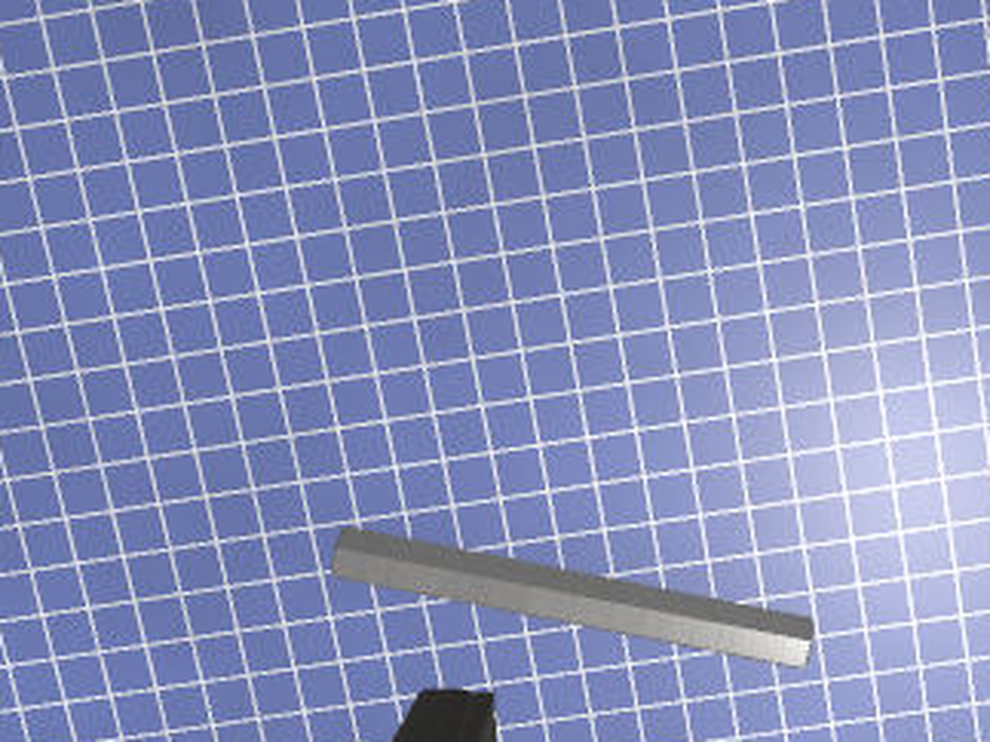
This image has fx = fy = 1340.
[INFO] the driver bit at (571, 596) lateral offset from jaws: Left 1.3 in
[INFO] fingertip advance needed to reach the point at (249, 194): 4.1 in
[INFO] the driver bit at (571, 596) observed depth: 9.0 in
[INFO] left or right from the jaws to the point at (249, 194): Left
